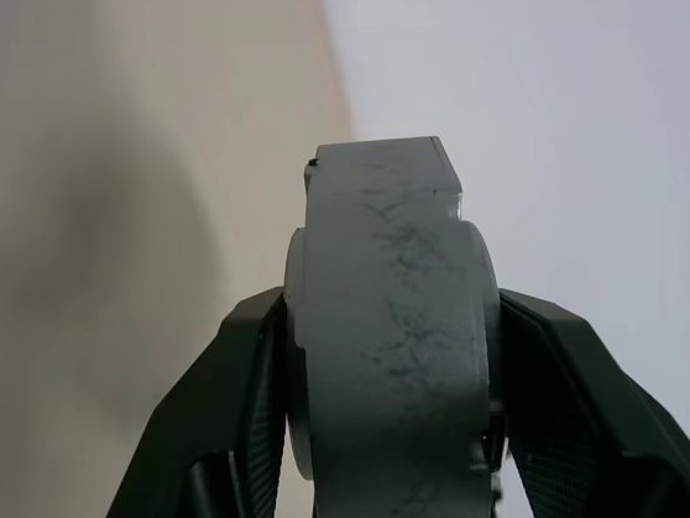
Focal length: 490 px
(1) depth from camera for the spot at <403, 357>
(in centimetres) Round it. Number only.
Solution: 7
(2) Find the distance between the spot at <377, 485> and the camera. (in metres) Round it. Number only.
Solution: 0.07
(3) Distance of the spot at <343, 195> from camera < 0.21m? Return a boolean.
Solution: true
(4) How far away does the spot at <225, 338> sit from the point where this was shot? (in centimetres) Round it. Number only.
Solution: 7
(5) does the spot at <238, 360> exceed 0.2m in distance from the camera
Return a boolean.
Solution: false
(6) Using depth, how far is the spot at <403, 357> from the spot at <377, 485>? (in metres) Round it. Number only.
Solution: 0.02
